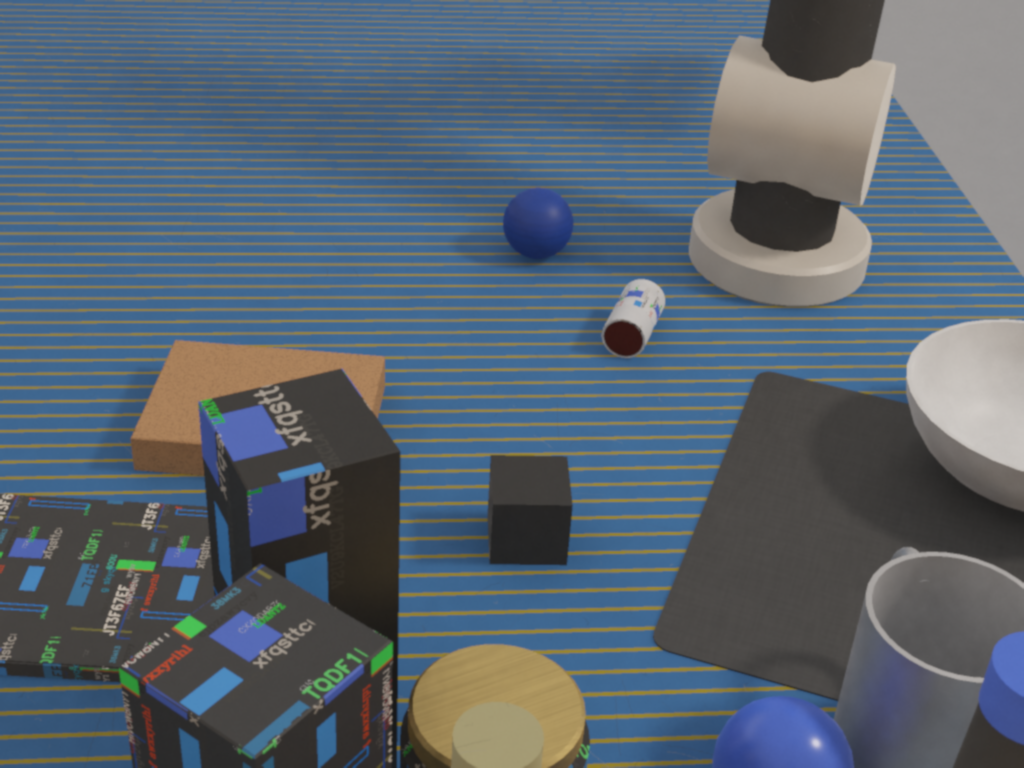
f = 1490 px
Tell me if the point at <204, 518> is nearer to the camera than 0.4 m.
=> No.
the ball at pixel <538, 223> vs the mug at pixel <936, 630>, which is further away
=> ball
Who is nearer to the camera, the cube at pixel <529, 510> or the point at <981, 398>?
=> cube at pixel <529, 510>
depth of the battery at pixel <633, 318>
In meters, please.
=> 1.076
